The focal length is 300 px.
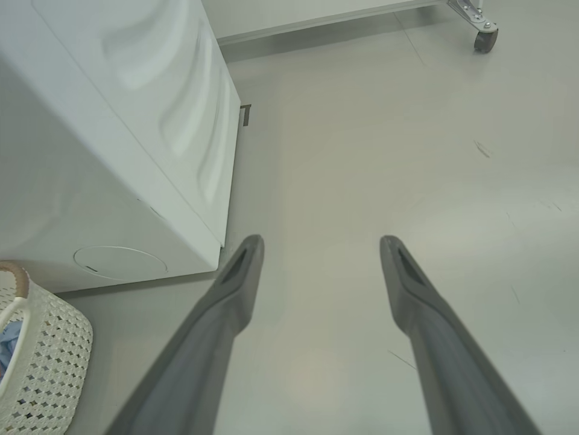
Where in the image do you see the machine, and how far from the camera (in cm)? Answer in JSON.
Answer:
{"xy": [44, 151], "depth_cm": 26.1}

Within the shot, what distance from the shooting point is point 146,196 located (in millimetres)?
322

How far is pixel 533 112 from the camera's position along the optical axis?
0.564 metres

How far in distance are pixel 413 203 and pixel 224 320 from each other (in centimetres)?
48.0

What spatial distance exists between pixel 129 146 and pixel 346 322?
1.090ft

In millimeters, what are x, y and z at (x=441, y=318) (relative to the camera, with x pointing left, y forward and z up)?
(-39, 72, -26)

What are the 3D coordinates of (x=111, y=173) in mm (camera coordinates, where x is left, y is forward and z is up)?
(164, 285, 40)

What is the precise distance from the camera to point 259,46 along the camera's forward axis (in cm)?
102.9

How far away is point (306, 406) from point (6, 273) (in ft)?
1.389

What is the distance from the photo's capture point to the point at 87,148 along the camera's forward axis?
0.859 ft

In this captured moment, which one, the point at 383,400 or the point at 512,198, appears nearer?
the point at 383,400

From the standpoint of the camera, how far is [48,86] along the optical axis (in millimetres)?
228

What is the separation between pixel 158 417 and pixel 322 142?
2.084ft

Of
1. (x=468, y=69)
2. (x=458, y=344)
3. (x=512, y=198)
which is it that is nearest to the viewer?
(x=458, y=344)

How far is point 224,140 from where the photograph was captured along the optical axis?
23.90 inches

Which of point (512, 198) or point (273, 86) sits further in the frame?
point (273, 86)

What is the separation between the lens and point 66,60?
247 mm

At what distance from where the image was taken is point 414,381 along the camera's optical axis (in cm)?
33.6
